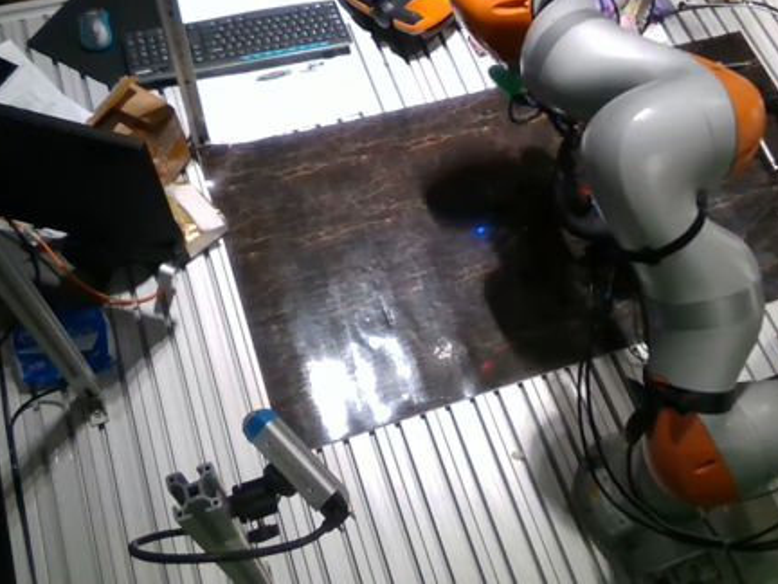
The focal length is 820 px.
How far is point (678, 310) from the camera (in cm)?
93.9
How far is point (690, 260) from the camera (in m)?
0.91
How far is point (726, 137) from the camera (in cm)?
88.6
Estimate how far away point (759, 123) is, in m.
0.91
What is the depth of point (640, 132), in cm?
87.1
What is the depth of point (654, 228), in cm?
89.8
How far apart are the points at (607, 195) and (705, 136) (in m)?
0.12
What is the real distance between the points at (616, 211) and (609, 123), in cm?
9.7
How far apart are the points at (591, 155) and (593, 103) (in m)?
0.14
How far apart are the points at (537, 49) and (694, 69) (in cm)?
20.6
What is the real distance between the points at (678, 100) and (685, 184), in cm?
9.2
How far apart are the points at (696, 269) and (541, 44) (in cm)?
35.0
